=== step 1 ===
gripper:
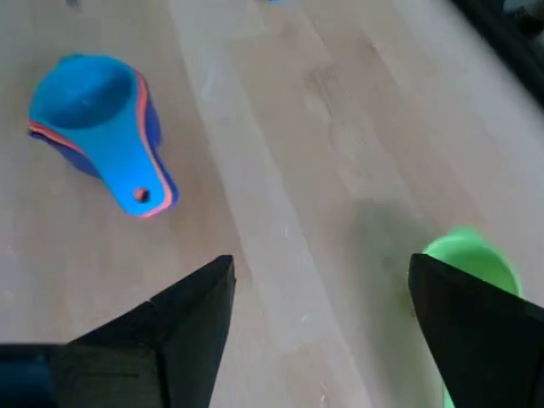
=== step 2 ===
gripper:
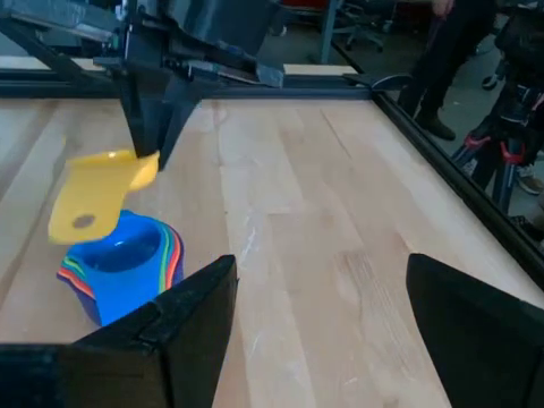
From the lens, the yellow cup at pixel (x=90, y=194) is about 22.7 cm away.
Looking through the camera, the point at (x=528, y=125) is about 107.4 cm away.
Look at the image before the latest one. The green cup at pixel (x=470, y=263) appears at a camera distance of 23.9 cm.
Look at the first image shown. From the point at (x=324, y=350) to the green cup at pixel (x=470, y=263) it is 11.3 cm.
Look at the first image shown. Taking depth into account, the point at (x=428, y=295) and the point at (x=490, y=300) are 2.0 cm apart.
